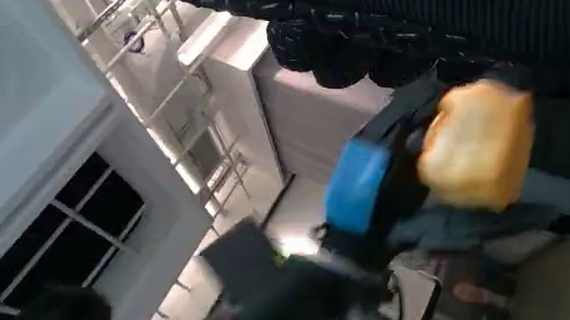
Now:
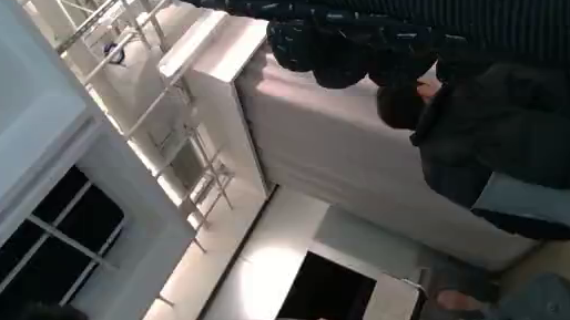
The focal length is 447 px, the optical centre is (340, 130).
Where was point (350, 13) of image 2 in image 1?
on the gripper
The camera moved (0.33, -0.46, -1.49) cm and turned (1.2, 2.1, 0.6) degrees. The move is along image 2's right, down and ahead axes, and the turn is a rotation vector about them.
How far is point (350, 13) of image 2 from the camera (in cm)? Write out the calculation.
In image 1: it moves with the camera, so can't triangulate
Depth by eye ≈ 7.3 cm
